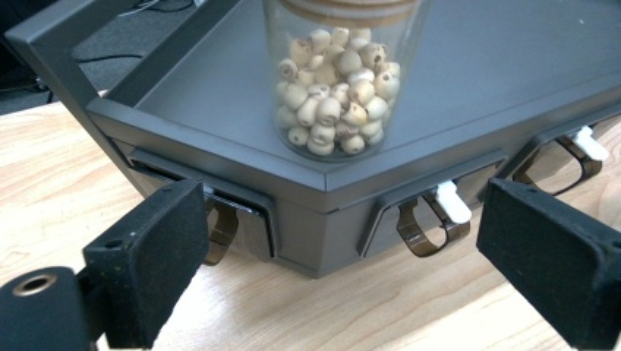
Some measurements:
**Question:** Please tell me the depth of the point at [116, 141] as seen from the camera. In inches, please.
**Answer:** roughly 6.7 inches

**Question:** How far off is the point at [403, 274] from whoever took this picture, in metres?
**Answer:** roughly 0.255 metres

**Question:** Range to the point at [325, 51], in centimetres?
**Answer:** roughly 11.4 centimetres

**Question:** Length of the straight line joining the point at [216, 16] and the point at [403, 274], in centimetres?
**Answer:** roughly 24.1 centimetres

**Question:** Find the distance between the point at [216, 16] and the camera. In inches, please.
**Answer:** roughly 8.9 inches

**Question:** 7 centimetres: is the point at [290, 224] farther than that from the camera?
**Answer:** yes

